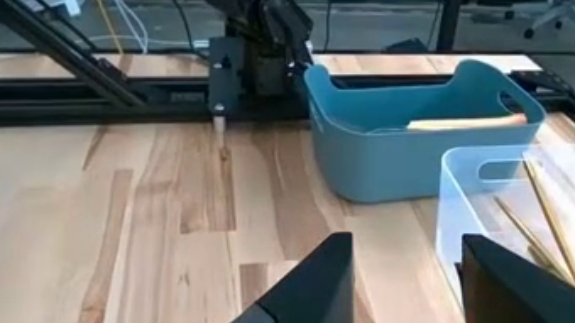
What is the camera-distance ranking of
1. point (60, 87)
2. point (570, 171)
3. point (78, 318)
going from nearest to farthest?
point (78, 318)
point (570, 171)
point (60, 87)

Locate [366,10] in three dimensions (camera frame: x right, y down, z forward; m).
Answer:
(0.502, -0.949, 3.410)

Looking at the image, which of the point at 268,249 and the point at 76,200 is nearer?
the point at 268,249

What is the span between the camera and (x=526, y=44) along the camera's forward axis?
3.149 metres

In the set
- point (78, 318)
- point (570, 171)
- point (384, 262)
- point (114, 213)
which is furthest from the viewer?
point (570, 171)

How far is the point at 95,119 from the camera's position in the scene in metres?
0.583

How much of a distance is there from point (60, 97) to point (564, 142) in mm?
547

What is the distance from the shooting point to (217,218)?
46.1 centimetres

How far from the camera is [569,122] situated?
624mm

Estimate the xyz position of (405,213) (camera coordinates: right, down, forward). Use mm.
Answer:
(104, 46, 471)

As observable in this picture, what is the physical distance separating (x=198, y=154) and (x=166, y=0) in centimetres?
48.3

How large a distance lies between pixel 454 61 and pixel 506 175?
35.9 centimetres

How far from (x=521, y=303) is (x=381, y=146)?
0.369 meters

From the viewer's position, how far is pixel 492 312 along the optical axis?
0.267ft

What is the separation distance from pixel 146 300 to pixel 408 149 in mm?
227

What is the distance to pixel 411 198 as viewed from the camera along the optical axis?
0.487 meters

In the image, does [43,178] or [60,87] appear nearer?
[43,178]

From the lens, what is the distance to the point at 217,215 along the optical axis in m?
0.465

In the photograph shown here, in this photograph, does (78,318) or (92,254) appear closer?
(78,318)

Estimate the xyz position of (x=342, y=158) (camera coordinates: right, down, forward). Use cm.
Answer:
(4.7, -0.3, 45.9)

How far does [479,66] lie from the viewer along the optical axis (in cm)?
55.2

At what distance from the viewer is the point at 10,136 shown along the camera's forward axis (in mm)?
561

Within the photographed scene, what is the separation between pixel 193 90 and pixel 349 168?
9.22 inches
